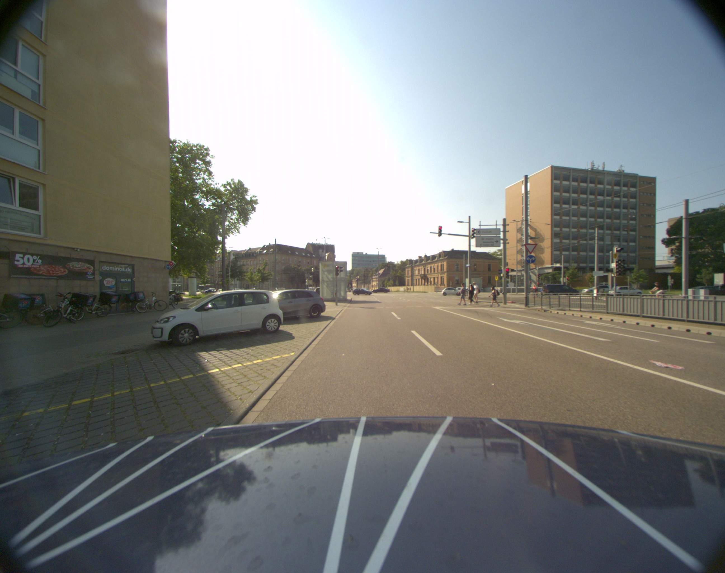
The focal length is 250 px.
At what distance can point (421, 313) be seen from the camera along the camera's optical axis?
14.2 metres

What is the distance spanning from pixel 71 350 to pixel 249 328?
4599 mm

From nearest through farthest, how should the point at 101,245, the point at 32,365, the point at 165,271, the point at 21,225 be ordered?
the point at 32,365 → the point at 21,225 → the point at 101,245 → the point at 165,271

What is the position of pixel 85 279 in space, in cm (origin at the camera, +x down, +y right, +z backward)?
(-45, -1324, -1209)

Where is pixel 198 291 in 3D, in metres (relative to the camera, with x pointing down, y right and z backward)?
(0.53, -36.34, -55.83)

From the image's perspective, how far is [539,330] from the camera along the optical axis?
8.72m

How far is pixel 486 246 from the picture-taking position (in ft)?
67.1

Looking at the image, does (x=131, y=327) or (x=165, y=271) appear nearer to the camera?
(x=131, y=327)

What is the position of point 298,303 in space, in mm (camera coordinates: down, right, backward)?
(643, -3094, -11937)

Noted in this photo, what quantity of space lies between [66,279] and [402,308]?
1699cm

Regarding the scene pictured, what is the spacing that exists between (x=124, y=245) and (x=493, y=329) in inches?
742

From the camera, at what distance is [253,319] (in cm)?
802

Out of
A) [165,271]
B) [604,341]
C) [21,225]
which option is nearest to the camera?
[604,341]

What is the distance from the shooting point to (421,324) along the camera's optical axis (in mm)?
10375

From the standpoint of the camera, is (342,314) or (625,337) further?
(342,314)

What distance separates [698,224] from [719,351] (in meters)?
90.1

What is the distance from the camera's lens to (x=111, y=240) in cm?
1331

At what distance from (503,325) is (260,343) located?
8.83m

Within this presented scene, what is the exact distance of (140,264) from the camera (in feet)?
49.6

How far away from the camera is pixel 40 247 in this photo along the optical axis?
10.5m

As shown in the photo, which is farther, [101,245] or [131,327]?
[101,245]

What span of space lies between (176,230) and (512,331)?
2959cm

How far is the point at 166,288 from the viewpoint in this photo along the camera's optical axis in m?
17.1
